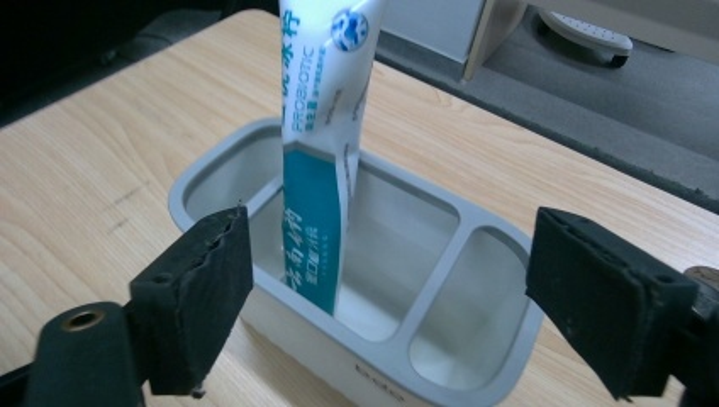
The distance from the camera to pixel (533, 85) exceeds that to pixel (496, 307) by one thousand two hundred thirty-four millimetres.
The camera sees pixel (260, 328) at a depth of two hundred fourteen millimetres.
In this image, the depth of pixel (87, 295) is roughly two hundred thirty-eight millimetres.
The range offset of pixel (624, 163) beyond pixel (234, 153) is one thousand one millimetres.
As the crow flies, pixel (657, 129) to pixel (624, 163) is two hundred fifty-nine millimetres.
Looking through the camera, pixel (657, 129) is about one thousand two hundred eighty-nine millimetres away.
